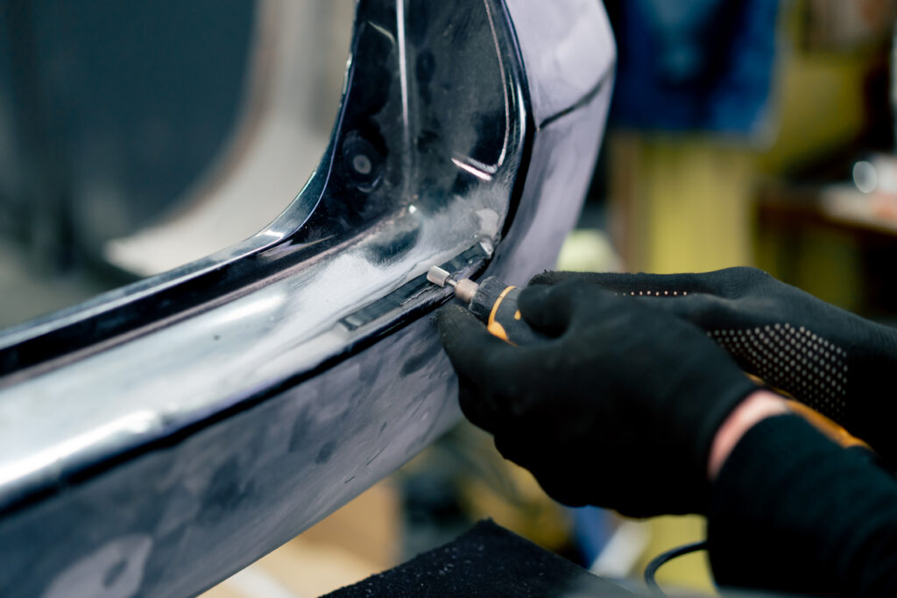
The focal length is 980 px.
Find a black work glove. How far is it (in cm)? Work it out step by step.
Position in the image: (600, 397)
Edge pixels: (441, 335), (710, 440)
Apparent size = sqrt((710 - 441)**2 + (440 - 335)**2) = 289 px
True size ~ 15.1 cm
Depth = focal length * true size / apparent size = 980 * 15.1 / 289 = 51.2 cm
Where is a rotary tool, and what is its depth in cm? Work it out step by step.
Position in the image: (490, 305)
Edge pixels: (434, 265), (543, 339)
Apparent size = sqrt((543 - 434)**2 + (339 - 265)**2) = 132 px
True size ~ 7.9 cm
Depth = focal length * true size / apparent size = 980 * 7.9 / 132 = 58.7 cm
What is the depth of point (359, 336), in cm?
56.4
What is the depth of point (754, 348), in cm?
55.1
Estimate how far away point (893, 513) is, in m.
0.46
